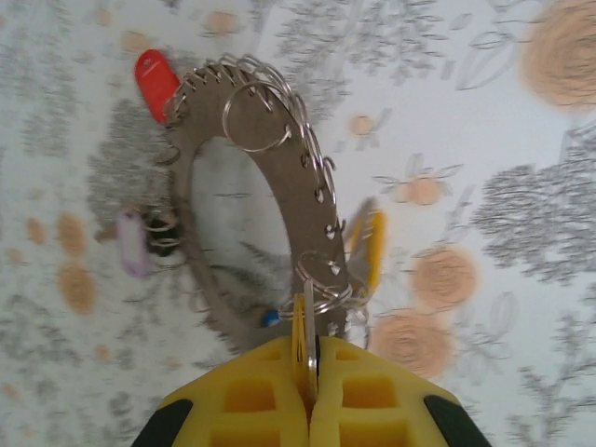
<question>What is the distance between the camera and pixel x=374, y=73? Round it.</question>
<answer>6 in</answer>
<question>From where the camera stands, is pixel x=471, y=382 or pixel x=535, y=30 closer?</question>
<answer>Pixel x=535, y=30</answer>
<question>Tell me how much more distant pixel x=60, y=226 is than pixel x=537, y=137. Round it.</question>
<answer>5 in</answer>
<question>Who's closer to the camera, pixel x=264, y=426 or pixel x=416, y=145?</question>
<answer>Pixel x=264, y=426</answer>
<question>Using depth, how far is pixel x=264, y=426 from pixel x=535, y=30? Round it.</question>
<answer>7 in</answer>
